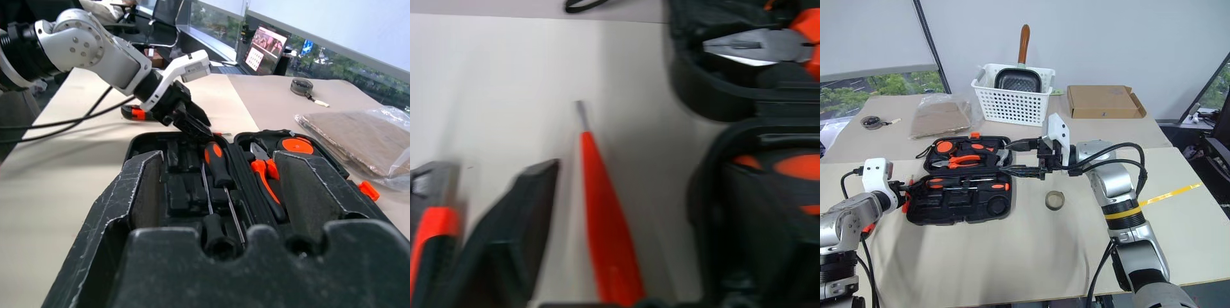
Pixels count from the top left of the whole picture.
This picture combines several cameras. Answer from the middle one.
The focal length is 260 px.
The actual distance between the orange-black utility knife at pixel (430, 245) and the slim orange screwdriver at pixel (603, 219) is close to 63 mm.
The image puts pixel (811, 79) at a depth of 113 mm.
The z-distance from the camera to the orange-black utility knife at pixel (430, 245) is 92 mm.
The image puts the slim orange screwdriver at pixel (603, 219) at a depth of 101 mm.
